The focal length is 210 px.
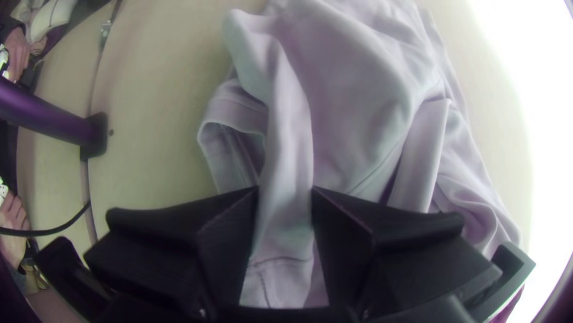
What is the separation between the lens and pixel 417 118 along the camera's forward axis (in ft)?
0.373

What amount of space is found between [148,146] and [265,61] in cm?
12.6

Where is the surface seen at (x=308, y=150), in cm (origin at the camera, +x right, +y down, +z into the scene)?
(1.1, 0.7, 10.7)

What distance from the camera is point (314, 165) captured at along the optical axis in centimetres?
11.7

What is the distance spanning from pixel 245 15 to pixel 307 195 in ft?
0.425

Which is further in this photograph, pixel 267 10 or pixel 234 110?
pixel 267 10

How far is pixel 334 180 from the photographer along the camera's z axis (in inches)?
4.45

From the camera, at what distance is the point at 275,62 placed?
117 millimetres

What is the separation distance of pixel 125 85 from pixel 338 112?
20.9 centimetres

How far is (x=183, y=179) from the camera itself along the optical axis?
0.148 meters

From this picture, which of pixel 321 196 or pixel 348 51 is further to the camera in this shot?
pixel 348 51

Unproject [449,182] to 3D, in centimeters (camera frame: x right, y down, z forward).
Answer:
(11.2, 3.1, 10.5)

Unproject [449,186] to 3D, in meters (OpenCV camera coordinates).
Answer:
(0.110, 0.033, 0.104)

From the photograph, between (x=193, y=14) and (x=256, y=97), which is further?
(x=193, y=14)

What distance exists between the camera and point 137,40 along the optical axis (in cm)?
17.3

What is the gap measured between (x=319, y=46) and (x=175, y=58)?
5.55 inches

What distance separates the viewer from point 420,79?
0.107 m

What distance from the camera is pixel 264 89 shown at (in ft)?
0.387

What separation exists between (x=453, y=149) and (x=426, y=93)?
53mm

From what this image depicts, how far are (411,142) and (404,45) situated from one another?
6.9 centimetres

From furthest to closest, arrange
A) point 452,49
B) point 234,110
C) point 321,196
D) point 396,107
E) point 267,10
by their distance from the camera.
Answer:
1. point 452,49
2. point 267,10
3. point 234,110
4. point 396,107
5. point 321,196

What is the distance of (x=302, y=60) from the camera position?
0.127 m

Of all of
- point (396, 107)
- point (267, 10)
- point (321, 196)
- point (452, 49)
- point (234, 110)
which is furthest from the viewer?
point (452, 49)
